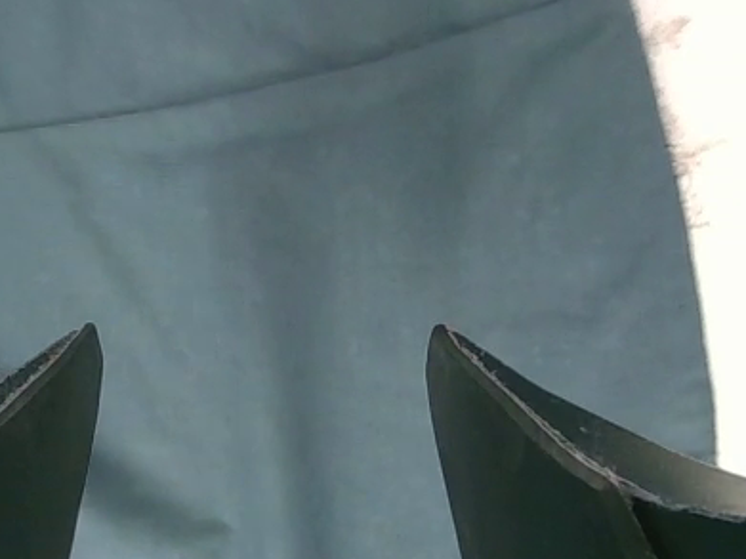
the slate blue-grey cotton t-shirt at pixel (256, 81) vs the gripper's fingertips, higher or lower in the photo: higher
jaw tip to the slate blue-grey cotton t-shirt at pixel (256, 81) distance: 0.075 m
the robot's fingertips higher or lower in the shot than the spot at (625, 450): higher
